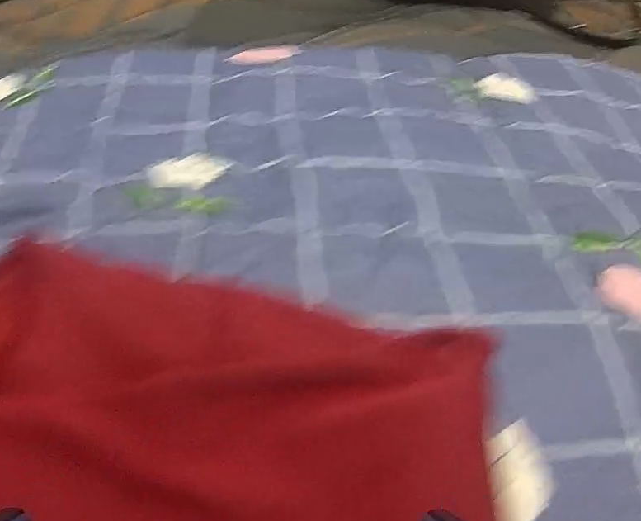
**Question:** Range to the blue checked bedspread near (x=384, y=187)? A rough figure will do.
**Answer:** It's 367 mm away.

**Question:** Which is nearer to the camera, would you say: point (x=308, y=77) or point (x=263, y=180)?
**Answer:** It's point (x=263, y=180).

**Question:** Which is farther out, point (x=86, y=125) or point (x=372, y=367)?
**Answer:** Point (x=86, y=125) is more distant.

